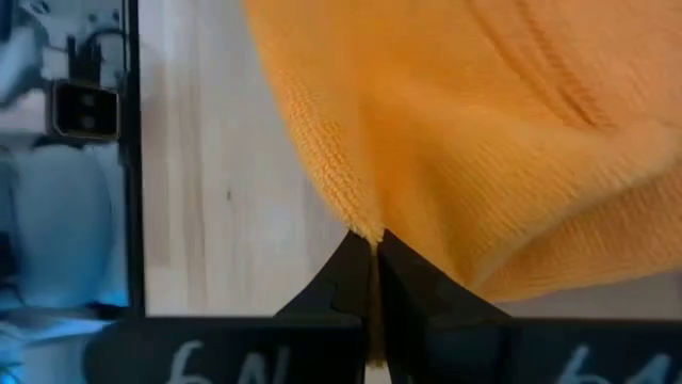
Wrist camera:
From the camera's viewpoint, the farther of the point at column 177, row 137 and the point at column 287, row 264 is the point at column 177, row 137.
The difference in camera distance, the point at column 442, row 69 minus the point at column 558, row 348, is 9.6 centimetres.
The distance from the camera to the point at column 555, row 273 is 11.1 centimetres.
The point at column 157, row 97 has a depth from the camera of 27.4 centimetres.
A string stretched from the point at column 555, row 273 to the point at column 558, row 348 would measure 9.1 centimetres.
